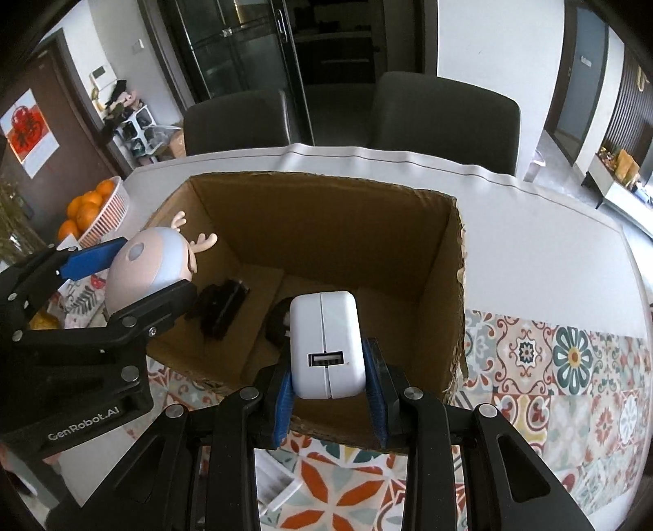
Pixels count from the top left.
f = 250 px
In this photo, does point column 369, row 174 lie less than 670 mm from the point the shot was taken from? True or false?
True

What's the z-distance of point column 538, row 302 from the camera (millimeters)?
243 mm

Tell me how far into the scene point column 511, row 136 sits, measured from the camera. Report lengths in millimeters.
406 mm

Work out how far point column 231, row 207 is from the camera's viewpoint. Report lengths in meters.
0.214 m

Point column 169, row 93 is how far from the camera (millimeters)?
1069 mm

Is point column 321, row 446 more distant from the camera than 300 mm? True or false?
False

